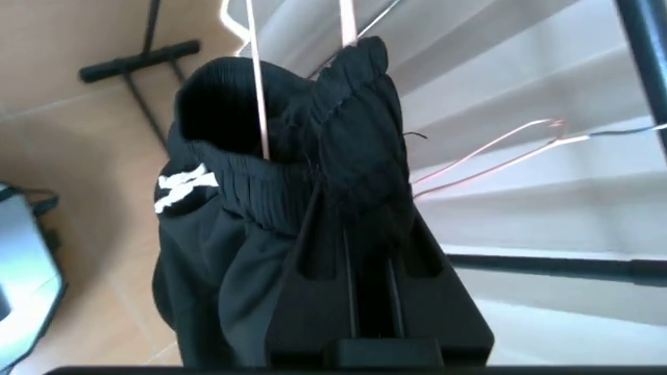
How far apart, point to point, are the surface at [53, 16] and the surface at [131, 159], in inches? Tell me briefly. -> roughly 18.1 in
How far apart, point to point, are the surface at [130, 191] and the surface at [52, 31], in inches? Tell me briefly. -> roughly 20.0 in
How far apart, point to point, are the surface at [128, 289] and the surface at [98, 322], in inches? Tell me briefly. -> roughly 4.8 in
In this picture, how far from the camera is the surface at [130, 191], in inches? Tell me briefly. -> 41.8 in or so.
distance from camera to the surface at [131, 159], in inches? Tell me briefly. -> Close to 41.8 in.
Along the viewing direction, how far away is the surface at [128, 289], in inches? Answer in a sentence. -> The surface at [128, 289] sits about 41.8 in away.
What is the distance between the camera and the surface at [98, 322], in inches? Tell me briefly. -> Maybe 40.0 in.
The surface at [53, 16] — depth, in inches? Tell me briefly. -> Close to 37.8 in.
